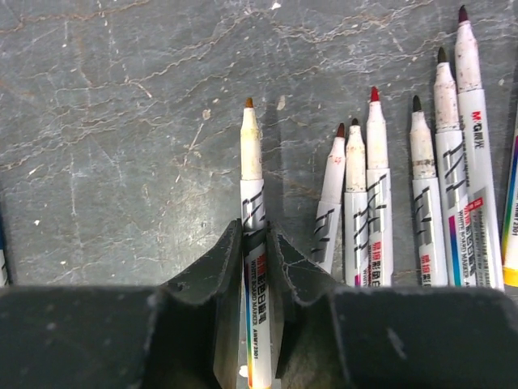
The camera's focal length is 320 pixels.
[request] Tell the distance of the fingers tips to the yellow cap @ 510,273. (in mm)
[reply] 111 millimeters from the fingertips.
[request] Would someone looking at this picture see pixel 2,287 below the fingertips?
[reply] Yes.
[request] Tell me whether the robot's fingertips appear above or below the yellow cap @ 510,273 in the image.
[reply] In the image, the robot's fingertips are above the yellow cap @ 510,273.
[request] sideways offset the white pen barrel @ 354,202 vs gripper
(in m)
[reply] Approximately 0.044 meters to the right.
